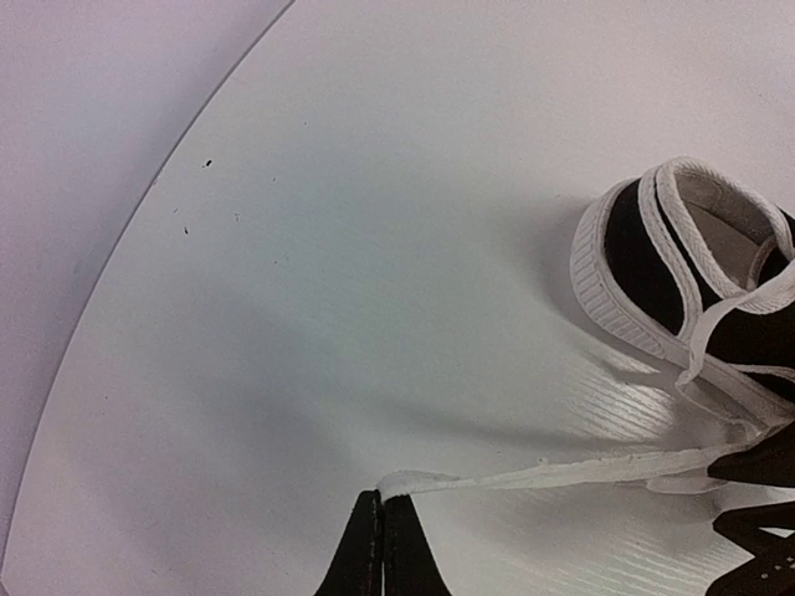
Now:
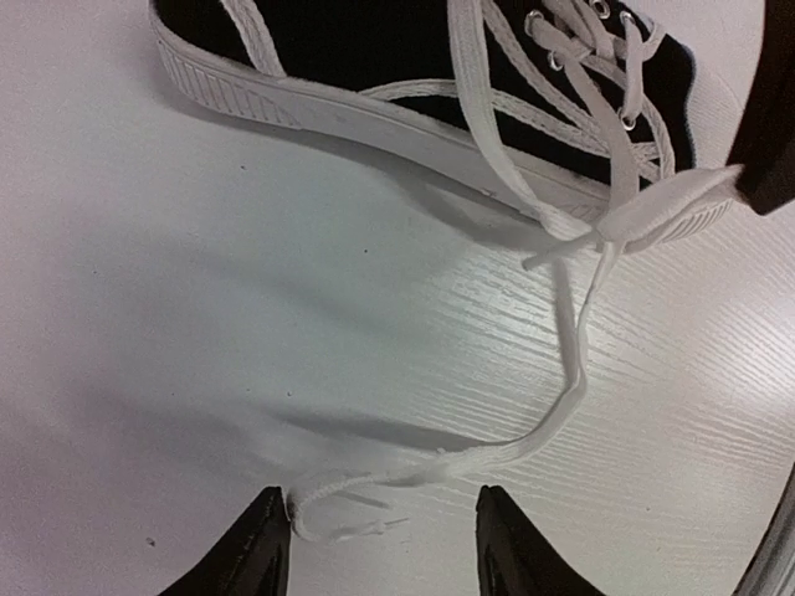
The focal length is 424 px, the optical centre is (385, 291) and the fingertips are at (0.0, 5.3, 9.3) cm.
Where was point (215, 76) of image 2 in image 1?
[637, 325]
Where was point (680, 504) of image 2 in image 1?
out of view
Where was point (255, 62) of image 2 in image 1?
[679, 335]
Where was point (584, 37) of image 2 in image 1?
out of view
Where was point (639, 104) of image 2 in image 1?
out of view
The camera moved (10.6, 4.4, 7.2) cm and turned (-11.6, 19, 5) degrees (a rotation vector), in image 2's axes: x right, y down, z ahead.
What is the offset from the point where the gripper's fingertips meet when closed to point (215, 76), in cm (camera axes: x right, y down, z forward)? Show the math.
Match in image 1: (637, 325)
Lens distortion: too large to triangulate
Estimated depth ≈ 11.6 cm
Right of the camera ≈ -5.4 cm
Down from the camera ≈ -6.9 cm
Offset = (right, down, depth) − fingertips = (-5.4, -6.9, 11.6) − (0.0, 5.3, 9.3) = (-5.4, -12.2, 2.3) cm
Would closing now pinch that exact spot? no
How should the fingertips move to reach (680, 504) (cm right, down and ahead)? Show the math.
Match in image 1: out of view, so can't triangulate
Estimated depth ≈ 15.7 cm
Right of the camera ≈ 14.7 cm
Down from the camera ≈ 10.6 cm
Offset = (right, down, depth) − fingertips = (14.7, 10.6, 15.7) − (0.0, 5.3, 9.3) = (14.7, 5.3, 6.4) cm
Would closing now pinch that exact spot? no
